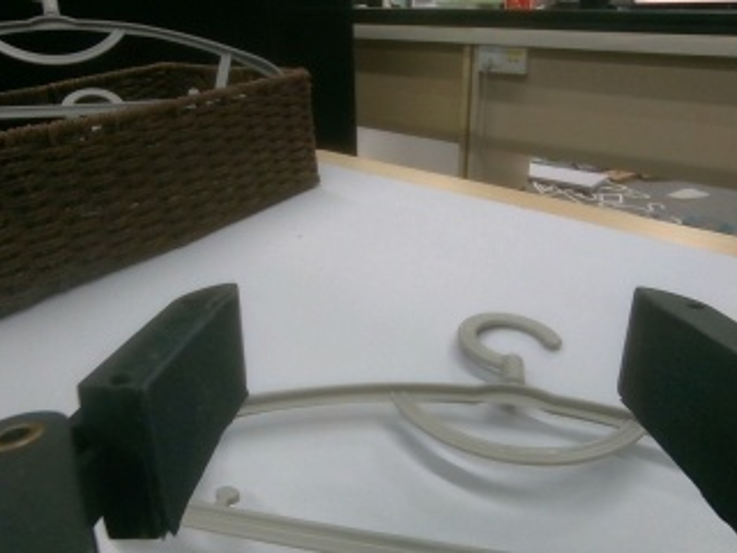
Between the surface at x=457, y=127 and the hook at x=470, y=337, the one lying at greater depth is the surface at x=457, y=127.
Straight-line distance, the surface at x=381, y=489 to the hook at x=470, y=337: 11.6 centimetres.
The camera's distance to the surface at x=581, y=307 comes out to 34.0 centimetres.
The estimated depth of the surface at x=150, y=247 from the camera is 43.1 centimetres.
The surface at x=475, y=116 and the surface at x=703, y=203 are 115.0 centimetres apart.
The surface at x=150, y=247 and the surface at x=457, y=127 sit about 169.2 centimetres from each other.
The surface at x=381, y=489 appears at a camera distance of 22.6 centimetres.
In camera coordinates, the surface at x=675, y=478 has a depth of 22.0 centimetres.
